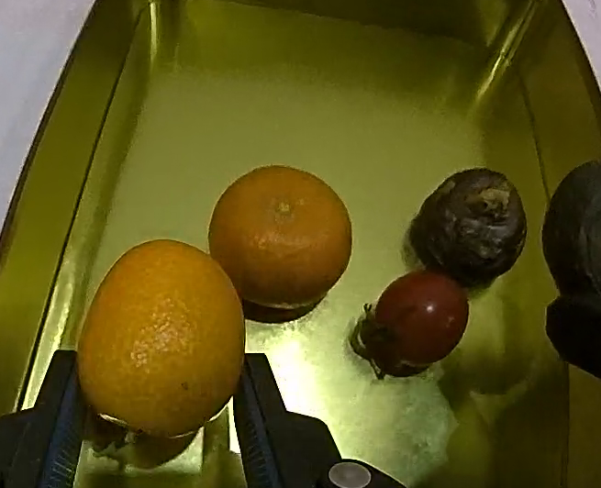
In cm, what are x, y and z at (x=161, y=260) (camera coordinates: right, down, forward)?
(-2.7, 0.3, 10.7)

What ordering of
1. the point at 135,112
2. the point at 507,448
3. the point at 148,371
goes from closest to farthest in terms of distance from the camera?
the point at 148,371
the point at 507,448
the point at 135,112

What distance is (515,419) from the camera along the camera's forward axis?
172mm

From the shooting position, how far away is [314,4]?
0.761ft

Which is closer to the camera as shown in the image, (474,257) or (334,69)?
(474,257)

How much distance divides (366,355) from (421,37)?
5.83 inches

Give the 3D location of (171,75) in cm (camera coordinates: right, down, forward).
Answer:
(-4.9, -6.6, 20.9)

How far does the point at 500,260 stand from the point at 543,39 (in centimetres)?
10.4

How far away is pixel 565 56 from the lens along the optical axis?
199 mm

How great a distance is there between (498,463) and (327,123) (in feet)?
0.442

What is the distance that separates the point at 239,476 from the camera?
5.95 inches

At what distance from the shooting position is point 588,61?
184mm

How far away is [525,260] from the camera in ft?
0.652

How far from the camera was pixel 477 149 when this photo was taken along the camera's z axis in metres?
0.218

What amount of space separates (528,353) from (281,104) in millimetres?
128

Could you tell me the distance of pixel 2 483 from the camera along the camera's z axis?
70mm

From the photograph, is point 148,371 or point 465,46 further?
point 465,46

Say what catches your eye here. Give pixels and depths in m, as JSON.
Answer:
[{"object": "red tomato", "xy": [419, 323], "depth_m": 0.155}, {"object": "glossy gold rectangular tin", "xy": [338, 39], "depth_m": 0.232}, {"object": "mandarin", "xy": [281, 233], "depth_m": 0.152}, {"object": "pebbled orange", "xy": [161, 338], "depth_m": 0.098}]
